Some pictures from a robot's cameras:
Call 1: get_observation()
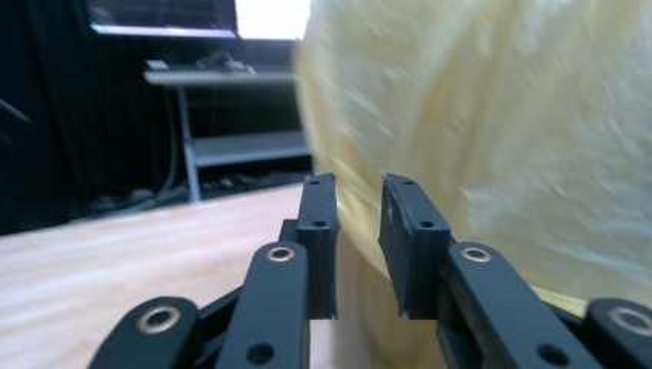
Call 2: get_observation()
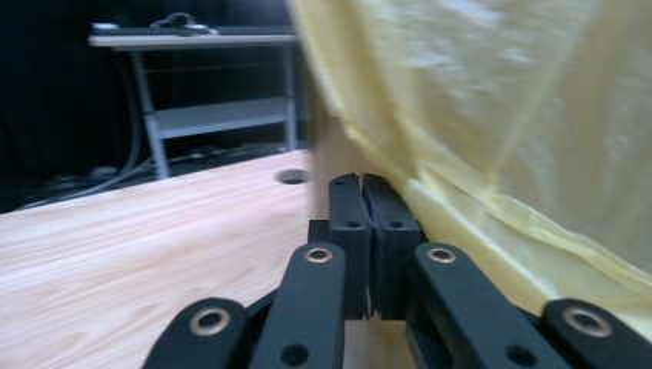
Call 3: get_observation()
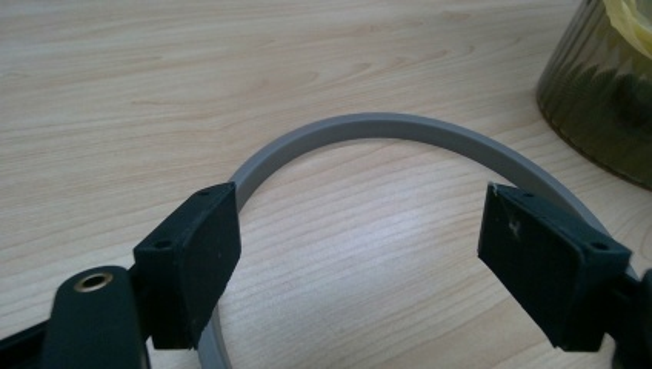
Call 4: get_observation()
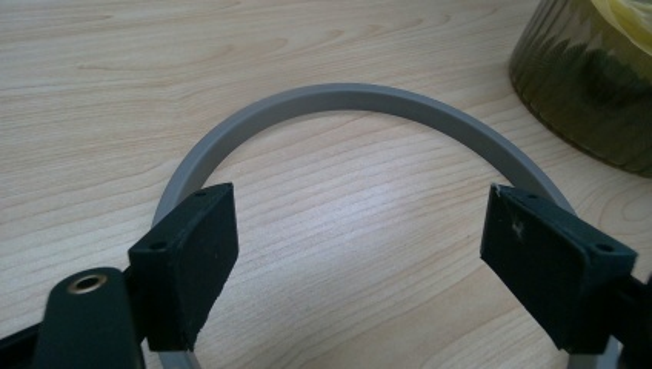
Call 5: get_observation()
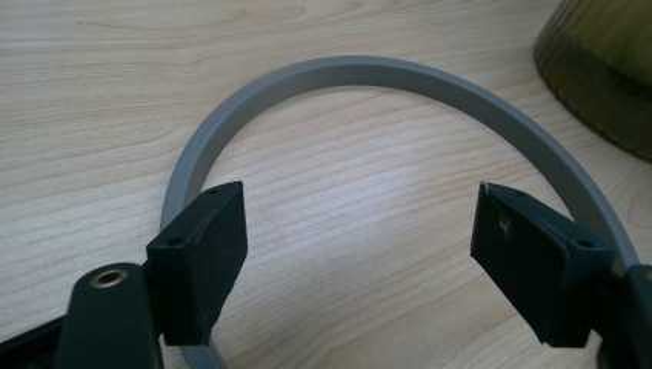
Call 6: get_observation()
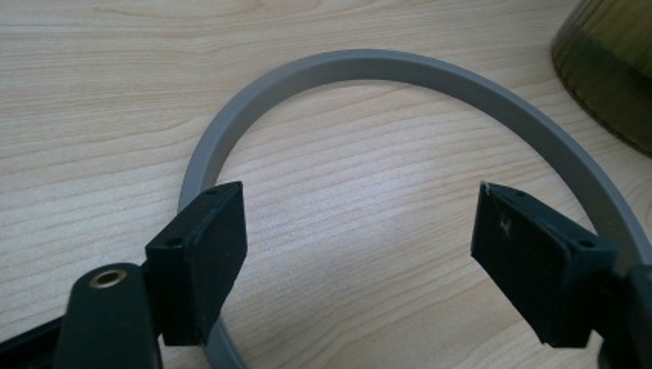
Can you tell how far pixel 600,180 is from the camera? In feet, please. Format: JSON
{"answer_ft": 0.6}
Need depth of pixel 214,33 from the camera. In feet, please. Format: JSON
{"answer_ft": 0.7}
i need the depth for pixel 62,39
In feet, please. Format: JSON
{"answer_ft": 0.6}
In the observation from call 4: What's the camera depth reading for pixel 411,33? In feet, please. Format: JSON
{"answer_ft": 1.0}
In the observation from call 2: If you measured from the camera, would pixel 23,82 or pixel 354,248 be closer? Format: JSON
{"answer": "pixel 354,248"}
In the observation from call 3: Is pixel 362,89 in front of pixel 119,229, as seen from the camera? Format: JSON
{"answer": false}
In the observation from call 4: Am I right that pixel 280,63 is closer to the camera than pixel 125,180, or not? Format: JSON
{"answer": false}
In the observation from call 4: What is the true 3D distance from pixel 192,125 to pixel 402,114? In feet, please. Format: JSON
{"answer_ft": 0.4}
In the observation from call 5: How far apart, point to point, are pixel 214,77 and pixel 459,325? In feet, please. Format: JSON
{"answer_ft": 0.6}
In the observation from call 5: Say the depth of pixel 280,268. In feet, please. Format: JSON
{"answer_ft": 0.4}
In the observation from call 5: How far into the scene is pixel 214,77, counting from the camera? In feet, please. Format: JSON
{"answer_ft": 0.6}
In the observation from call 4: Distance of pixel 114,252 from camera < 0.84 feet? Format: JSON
{"answer": true}
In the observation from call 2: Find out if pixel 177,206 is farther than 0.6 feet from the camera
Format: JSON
{"answer": true}
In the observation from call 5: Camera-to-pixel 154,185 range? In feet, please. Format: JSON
{"answer_ft": 0.5}
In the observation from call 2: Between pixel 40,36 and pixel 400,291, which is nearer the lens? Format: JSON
{"answer": "pixel 400,291"}
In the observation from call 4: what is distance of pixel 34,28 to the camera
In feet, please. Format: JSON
{"answer_ft": 0.7}
